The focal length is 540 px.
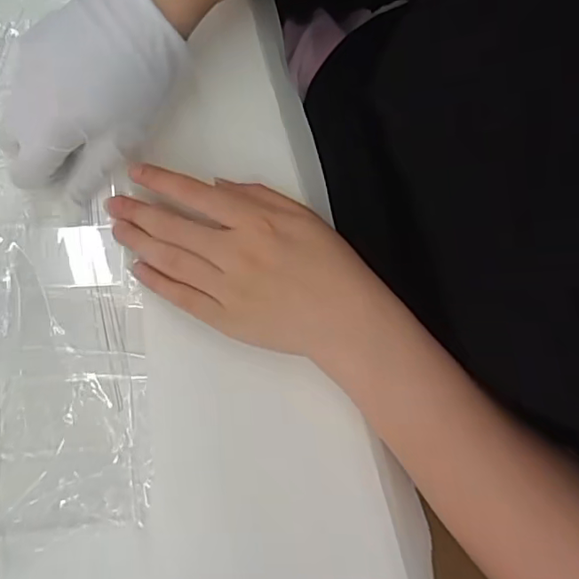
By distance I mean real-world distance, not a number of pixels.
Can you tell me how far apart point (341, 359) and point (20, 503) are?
0.658 feet

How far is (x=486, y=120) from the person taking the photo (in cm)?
31.2

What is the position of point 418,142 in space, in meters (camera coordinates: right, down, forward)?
(0.072, -0.087, 0.325)

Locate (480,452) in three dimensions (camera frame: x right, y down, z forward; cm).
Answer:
(9.0, 7.8, 31.9)

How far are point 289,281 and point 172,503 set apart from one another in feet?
0.484

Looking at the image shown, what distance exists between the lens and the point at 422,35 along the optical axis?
306 mm

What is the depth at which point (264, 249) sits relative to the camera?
0.303 m

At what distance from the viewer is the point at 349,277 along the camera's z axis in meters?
0.312

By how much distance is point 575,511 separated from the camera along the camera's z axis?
0.317m

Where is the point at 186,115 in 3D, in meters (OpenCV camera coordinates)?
(-0.068, -0.117, 0.342)

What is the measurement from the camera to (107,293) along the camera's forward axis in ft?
1.062

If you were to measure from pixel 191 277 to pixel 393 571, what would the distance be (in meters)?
0.207

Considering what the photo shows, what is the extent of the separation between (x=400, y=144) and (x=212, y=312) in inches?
5.81

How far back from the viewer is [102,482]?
1.042 ft

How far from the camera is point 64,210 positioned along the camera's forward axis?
318mm

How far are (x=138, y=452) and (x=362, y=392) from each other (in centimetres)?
13.3

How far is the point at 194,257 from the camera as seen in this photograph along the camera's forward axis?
30.3 cm
